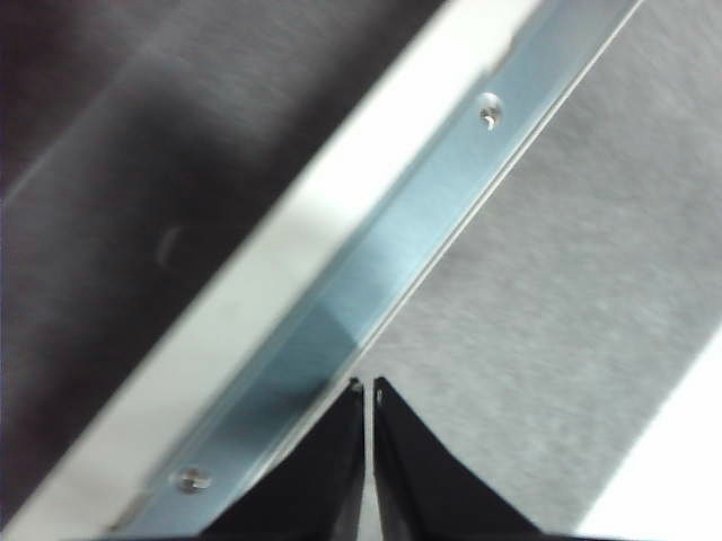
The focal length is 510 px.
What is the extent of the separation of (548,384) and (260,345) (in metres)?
0.120

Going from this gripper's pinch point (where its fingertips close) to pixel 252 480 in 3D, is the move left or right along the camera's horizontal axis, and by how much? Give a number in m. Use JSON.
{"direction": "left", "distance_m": 0.031}

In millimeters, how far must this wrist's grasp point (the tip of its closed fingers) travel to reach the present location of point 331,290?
30

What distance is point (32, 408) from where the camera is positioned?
0.159 meters

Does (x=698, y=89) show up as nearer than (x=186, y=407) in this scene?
No

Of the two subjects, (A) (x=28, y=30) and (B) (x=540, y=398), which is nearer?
(A) (x=28, y=30)

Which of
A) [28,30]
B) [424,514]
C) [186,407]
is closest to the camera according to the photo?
[424,514]

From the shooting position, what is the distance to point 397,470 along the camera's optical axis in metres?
0.081

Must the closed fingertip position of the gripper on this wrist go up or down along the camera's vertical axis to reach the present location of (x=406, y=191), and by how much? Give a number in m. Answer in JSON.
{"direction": "up", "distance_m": 0.052}

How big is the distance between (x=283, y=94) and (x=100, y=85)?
56mm

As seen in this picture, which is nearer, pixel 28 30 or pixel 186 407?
pixel 186 407

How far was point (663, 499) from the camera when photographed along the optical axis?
0.694ft

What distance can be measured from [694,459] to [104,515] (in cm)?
21.9

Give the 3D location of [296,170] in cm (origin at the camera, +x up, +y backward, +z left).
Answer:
(3.4, -17.3, 2.5)

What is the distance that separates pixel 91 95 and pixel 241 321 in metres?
0.090

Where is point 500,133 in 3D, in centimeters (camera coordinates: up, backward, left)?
(3.8, -14.3, -3.6)

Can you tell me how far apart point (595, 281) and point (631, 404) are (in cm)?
5.2

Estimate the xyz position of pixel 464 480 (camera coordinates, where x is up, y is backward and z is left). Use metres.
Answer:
(-0.031, -0.077, -0.014)

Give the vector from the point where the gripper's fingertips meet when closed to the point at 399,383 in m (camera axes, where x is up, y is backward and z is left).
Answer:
(-0.011, -0.062, -0.010)

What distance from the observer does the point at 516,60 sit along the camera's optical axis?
144 millimetres

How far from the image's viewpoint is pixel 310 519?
0.226 ft

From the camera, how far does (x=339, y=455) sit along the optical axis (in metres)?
0.085

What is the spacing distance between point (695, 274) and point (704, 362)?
3.7 centimetres

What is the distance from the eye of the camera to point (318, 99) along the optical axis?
6.85 inches

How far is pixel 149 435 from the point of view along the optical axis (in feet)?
0.424

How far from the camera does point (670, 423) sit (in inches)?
8.29

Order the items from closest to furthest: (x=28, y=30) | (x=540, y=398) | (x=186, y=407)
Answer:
(x=186, y=407)
(x=28, y=30)
(x=540, y=398)
